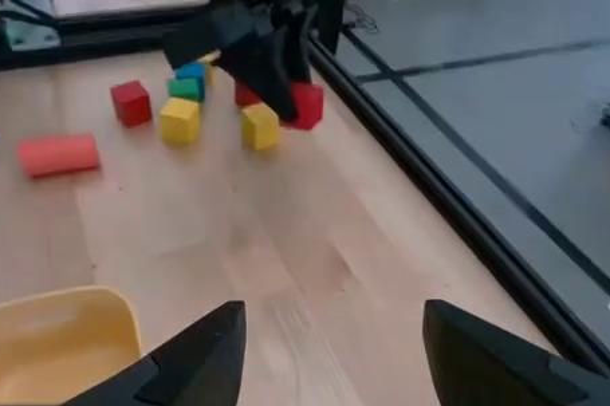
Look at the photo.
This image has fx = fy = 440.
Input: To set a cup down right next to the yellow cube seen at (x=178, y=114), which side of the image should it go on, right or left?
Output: left
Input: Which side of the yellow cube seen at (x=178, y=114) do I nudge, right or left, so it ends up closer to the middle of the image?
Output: left
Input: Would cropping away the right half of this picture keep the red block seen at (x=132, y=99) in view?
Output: yes
